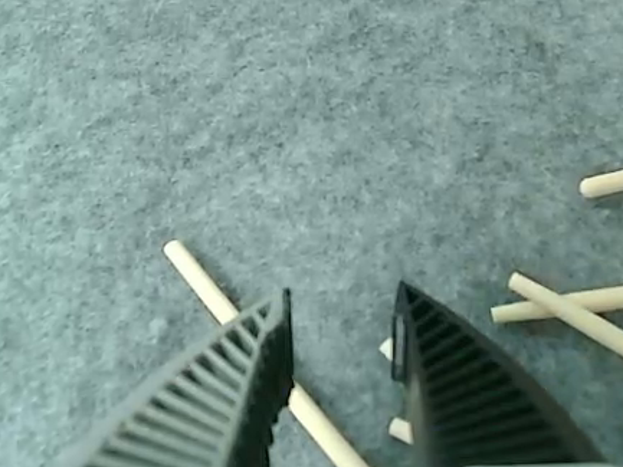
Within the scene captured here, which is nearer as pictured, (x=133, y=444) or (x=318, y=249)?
(x=133, y=444)

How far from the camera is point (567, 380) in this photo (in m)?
0.15

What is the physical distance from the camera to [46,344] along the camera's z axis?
0.569 feet

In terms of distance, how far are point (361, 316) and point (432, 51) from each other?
7.9 centimetres

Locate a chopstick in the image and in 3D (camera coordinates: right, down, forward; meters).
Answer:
[334,459], at (0.005, 0.049, 0.147)

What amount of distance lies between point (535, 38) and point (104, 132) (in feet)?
0.42

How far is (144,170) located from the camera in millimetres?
187

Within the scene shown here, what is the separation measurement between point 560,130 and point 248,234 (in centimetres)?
8.6

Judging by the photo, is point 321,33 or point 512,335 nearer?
point 512,335

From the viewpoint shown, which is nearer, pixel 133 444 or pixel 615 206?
pixel 133 444

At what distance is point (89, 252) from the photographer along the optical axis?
0.18m

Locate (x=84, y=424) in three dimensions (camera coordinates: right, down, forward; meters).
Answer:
(-0.054, 0.045, 0.165)

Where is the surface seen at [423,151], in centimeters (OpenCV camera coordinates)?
(3.0, -2.2, 17.2)

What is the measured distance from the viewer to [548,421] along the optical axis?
89mm

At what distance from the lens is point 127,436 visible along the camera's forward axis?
92 mm

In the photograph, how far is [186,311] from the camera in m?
0.17

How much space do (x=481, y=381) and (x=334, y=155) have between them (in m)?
0.09

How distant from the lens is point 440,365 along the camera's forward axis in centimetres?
10.5
